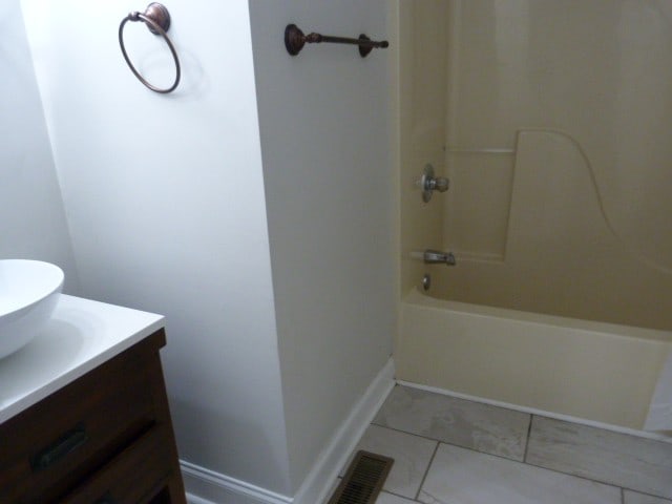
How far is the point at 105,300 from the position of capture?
4.64 ft

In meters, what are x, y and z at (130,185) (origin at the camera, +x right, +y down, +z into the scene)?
(-0.49, -0.16, 1.25)

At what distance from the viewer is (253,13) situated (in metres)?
1.00

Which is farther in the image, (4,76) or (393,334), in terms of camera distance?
(393,334)

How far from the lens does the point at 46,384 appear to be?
2.73ft

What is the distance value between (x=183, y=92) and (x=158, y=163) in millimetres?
178

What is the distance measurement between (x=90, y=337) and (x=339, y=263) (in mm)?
712

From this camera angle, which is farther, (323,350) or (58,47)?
(323,350)

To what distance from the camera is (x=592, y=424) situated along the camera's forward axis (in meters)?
1.75

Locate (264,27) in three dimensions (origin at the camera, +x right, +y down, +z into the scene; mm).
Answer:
(-142, -441, 1037)

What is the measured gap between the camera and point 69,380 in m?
0.87

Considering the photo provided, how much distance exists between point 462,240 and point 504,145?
48 cm

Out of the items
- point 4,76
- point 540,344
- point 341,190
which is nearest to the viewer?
point 4,76

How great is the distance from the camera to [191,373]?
53.4 inches

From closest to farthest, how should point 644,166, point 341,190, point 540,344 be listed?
point 341,190 → point 540,344 → point 644,166

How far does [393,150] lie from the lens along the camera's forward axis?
1737 millimetres

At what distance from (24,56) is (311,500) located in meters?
1.34

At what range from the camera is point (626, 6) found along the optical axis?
2004 millimetres

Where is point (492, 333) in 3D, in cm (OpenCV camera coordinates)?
(54, 28, 179)

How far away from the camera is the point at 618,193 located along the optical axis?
221cm

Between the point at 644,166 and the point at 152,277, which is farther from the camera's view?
the point at 644,166

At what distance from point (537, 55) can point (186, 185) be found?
1.66 metres

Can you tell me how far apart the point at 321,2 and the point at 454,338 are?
1.18 m
